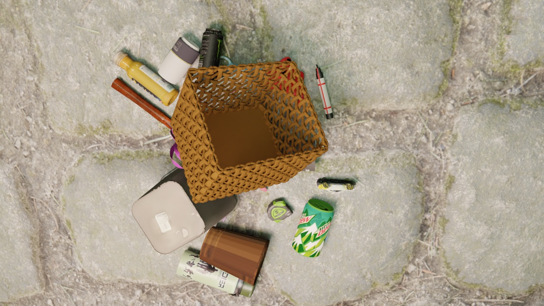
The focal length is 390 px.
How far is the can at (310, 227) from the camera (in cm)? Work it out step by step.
Opposite edges: (322, 200), (304, 256)
Actual span across the line of sight ~ 16.2 cm
Span in pixels = sqrt((322 - 304)**2 + (256 - 200)**2) = 59 px
Depth = focal length * actual span / span in pixels = 390 * 16.2 / 59 = 107.1 cm
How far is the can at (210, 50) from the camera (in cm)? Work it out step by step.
Opposite edges: (214, 28), (207, 67)
Actual span across the line of sight ~ 10.2 cm
Span in pixels = sqrt((214 - 207)**2 + (67 - 28)**2) = 40 px
Depth = focal length * actual span / span in pixels = 390 * 10.2 / 40 = 99.4 cm
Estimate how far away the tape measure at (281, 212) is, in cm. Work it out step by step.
Opposite edges: (268, 217), (287, 204)
Actual span across the line of sight ~ 6.5 cm
Span in pixels = sqrt((287 - 268)**2 + (217 - 204)**2) = 23 px
Depth = focal length * actual span / span in pixels = 390 * 6.5 / 23 = 110.2 cm
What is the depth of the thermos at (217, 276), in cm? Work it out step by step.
Opposite edges: (179, 261), (254, 289)
Actual span across the line of sight ~ 23.5 cm
Span in pixels = sqrt((254 - 179)**2 + (289 - 261)**2) = 80 px
Depth = focal length * actual span / span in pixels = 390 * 23.5 / 80 = 114.6 cm
